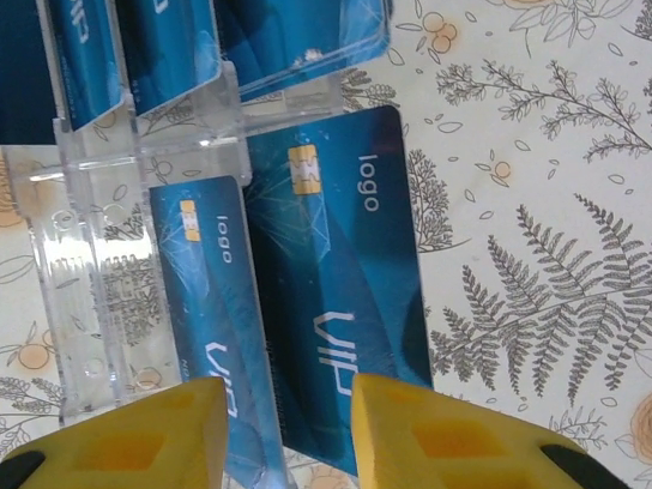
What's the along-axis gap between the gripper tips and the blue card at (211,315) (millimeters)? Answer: approx. 30 millimeters
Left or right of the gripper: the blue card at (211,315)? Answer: left
